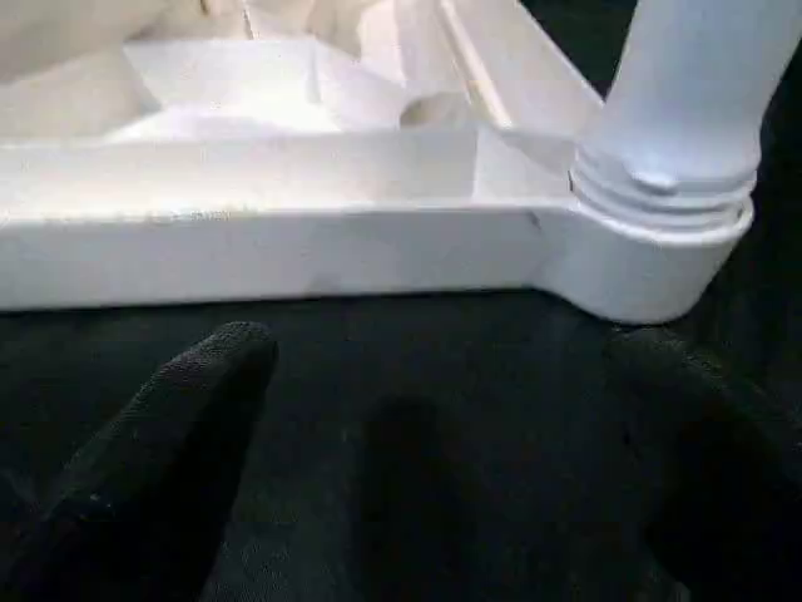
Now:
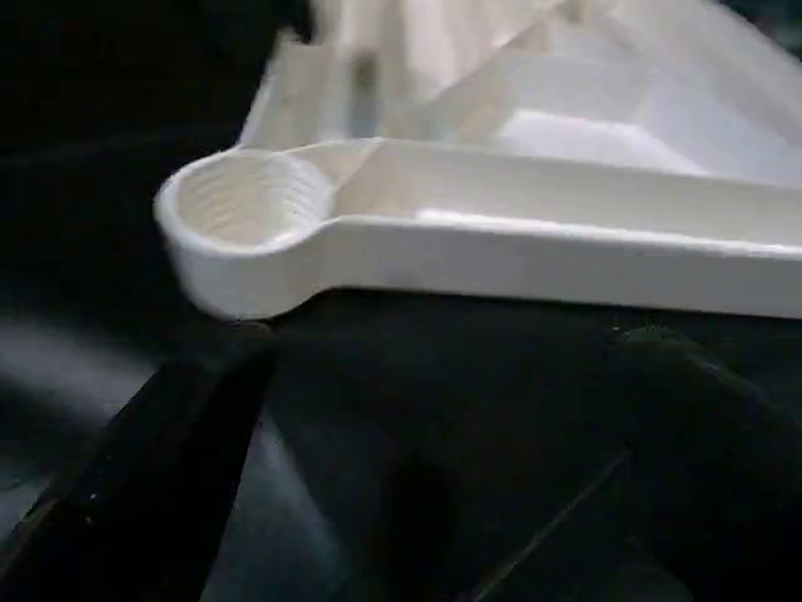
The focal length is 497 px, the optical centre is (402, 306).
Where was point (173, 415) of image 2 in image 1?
on the gripper
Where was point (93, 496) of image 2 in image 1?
on the gripper
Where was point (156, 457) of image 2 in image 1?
on the gripper
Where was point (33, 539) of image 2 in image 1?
on the gripper
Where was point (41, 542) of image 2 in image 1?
on the gripper
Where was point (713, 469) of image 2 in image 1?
on the gripper
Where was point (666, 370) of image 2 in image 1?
on the gripper
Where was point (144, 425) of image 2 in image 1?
on the gripper
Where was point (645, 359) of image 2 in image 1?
on the gripper
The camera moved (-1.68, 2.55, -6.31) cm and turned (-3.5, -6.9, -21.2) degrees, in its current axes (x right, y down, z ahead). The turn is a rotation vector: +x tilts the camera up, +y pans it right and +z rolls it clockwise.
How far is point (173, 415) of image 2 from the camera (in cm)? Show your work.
In image 1: it moves with the camera, so can't triangulate
Depth ≈ 7.4 cm
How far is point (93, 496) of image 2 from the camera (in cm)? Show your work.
In image 1: it moves with the camera, so can't triangulate
Depth ≈ 6.0 cm
